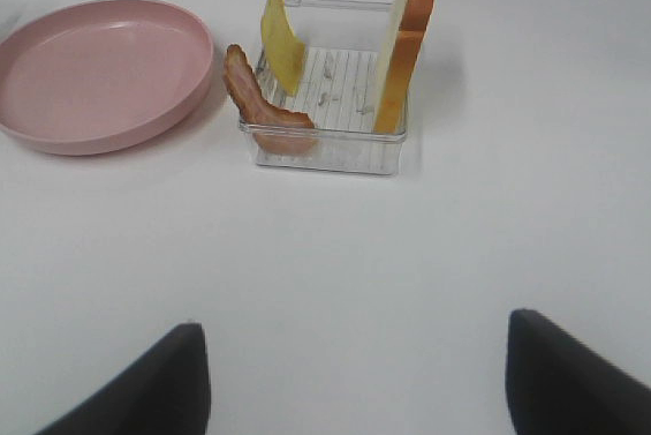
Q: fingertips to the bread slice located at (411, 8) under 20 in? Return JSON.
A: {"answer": true}
